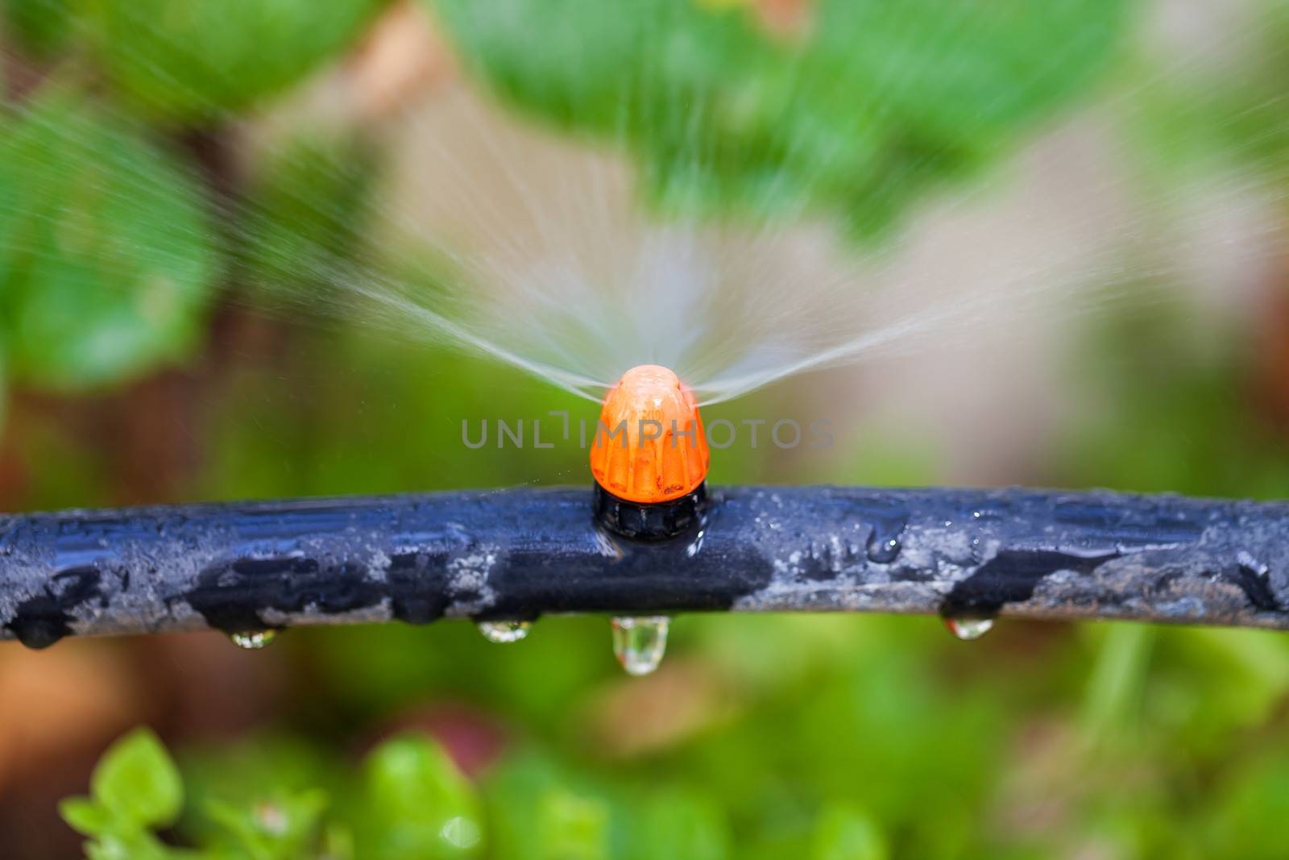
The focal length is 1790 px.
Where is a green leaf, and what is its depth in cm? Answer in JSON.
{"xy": [138, 782], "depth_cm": 27.2}
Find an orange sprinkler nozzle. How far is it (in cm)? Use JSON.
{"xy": [650, 438], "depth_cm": 21.5}
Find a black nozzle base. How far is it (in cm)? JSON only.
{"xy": [650, 515], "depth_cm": 21.8}
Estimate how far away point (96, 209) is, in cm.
33.5
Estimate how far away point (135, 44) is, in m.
0.341
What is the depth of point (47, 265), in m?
0.340
